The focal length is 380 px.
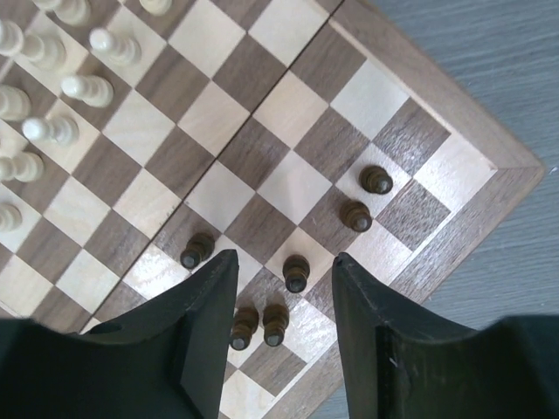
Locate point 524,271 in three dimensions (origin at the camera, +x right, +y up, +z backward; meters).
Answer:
(0.155, -0.040, -0.233)

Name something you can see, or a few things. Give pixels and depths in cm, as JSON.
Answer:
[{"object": "board", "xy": [435, 90], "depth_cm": 19.5}]

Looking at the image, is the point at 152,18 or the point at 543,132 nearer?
the point at 152,18

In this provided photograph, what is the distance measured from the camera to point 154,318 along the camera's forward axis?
8.1 centimetres

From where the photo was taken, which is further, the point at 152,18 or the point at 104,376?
the point at 152,18

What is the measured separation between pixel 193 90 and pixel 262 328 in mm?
140

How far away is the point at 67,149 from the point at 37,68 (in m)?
0.045

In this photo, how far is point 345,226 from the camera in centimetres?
21.1

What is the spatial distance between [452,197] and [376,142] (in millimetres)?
52

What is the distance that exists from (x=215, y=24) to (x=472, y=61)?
0.146 meters

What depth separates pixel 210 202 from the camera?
0.213 meters

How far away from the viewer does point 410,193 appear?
205mm

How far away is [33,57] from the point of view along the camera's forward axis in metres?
0.192

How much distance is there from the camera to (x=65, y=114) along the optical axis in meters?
0.210

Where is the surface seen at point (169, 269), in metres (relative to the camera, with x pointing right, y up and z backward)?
(-0.063, -0.035, -0.220)

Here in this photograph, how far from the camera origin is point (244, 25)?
7.73 inches

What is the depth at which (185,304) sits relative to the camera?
9.1cm

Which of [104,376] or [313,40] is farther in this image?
[313,40]
